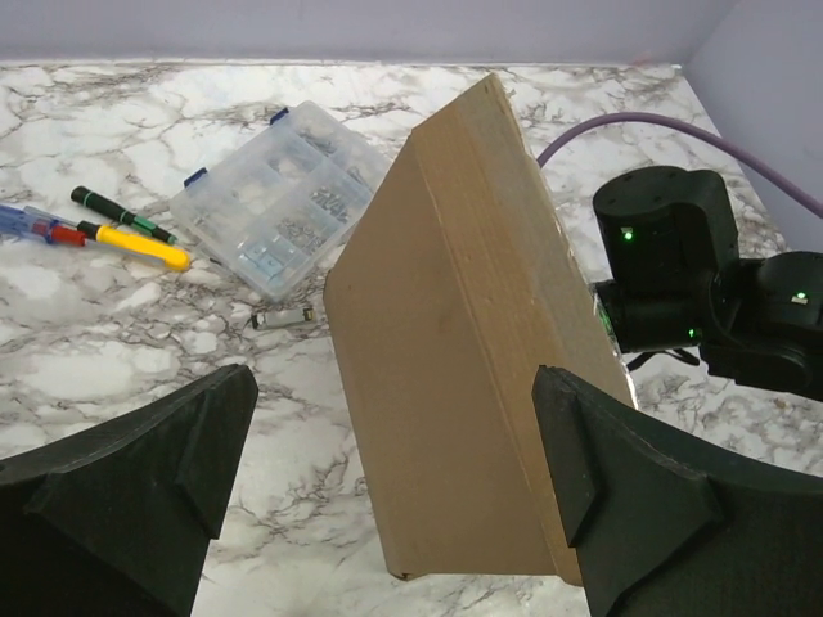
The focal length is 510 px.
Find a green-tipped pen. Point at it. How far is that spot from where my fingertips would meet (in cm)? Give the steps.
Where the fingertips would meet: at (392, 378), depth ≈ 14.9 cm
Green-tipped pen: at (122, 212), depth ≈ 47.4 cm
Forward = object depth - fingertip depth = 47.4 - 14.9 = 32.5 cm
Right of the fingertips ≈ -27.1 cm
Down from the fingertips ≈ -11.6 cm
Straight-line distance = √(forward² + right² + down²) = √(32.5² + (-27.1)² + (-11.6)²) = 43.9 cm
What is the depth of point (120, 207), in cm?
47.5
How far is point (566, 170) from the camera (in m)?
0.678
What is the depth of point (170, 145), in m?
0.531
